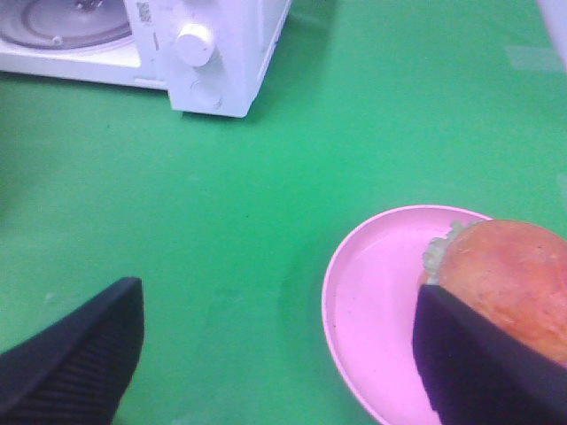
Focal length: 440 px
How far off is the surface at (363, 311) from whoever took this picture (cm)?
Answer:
36.9 centimetres.
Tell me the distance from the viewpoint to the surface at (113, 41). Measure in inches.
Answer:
21.5 inches.
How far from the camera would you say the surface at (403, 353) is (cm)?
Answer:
34.7 centimetres.
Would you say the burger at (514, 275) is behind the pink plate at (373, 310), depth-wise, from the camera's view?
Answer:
No.
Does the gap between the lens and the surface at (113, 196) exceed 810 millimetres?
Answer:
No.
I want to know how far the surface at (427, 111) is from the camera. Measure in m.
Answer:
0.544 metres.
